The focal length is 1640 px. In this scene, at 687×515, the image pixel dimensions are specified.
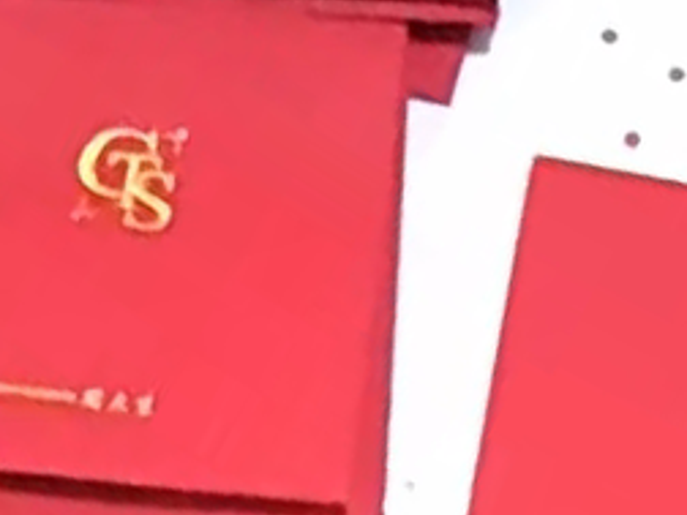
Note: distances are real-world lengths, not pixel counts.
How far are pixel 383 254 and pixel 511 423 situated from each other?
58 mm

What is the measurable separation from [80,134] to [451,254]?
0.104m

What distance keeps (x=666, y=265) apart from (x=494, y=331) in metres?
0.049

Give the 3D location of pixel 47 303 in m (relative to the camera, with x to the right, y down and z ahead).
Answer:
(-0.075, 0.012, 0.421)

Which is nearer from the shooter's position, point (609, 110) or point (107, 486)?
point (107, 486)

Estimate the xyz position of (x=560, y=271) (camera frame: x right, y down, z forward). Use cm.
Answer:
(5.7, 0.4, 43.2)

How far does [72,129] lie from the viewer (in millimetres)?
443

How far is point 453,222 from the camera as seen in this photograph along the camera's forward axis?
17.35 inches

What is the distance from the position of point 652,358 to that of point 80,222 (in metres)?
0.153

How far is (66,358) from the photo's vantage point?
0.413 m

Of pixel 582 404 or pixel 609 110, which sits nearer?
pixel 582 404

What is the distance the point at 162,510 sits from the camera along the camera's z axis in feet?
1.340

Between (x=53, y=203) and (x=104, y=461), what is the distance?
74 millimetres

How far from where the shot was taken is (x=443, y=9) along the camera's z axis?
1.489 feet

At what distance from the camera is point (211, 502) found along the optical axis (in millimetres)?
408

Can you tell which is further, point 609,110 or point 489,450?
point 609,110

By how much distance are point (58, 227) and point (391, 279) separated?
3.47 inches

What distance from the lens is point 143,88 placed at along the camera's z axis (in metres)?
0.449

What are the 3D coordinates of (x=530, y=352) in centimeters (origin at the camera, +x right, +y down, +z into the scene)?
(4.8, 2.5, 42.3)

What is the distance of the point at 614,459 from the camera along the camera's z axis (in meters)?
0.408

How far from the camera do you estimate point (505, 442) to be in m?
0.412
